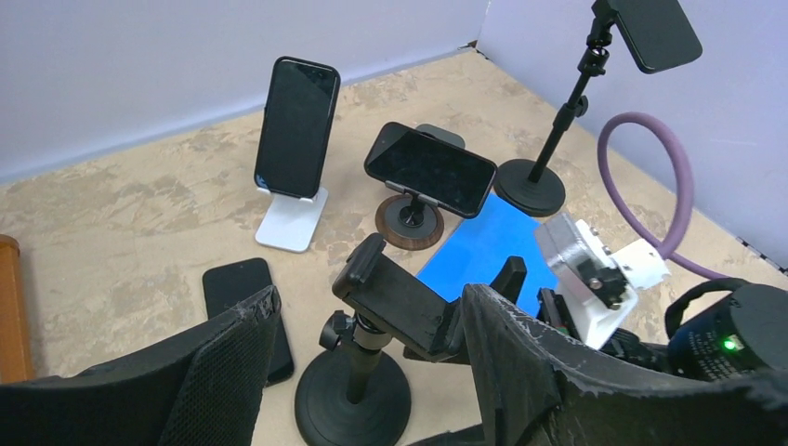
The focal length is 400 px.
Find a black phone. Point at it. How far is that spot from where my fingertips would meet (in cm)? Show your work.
Where the fingertips would meet: pixel (378, 294), depth: about 14.8 cm
Black phone: pixel (441, 172), depth: about 47.1 cm
Forward = object depth - fingertip depth = 47.1 - 14.8 = 32.3 cm
Right of the fingertips: about 5.7 cm
Down from the fingertips: about -8.9 cm
Straight-line distance = sqrt(forward^2 + right^2 + down^2) = sqrt(32.3^2 + 5.7^2 + (-8.9)^2) = 34.0 cm
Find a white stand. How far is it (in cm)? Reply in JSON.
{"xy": [285, 231], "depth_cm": 49.6}
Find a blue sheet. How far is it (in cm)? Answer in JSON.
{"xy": [491, 237], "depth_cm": 53.5}
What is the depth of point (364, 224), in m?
0.53
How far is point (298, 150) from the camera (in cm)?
45.2
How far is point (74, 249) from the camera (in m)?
0.45
